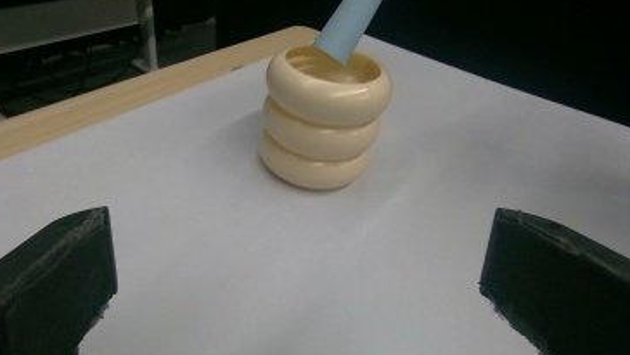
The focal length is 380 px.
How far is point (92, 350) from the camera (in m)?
0.212
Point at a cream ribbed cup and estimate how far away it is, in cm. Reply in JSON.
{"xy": [327, 101], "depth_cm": 27.6}
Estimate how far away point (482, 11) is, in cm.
60.9
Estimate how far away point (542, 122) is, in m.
0.481
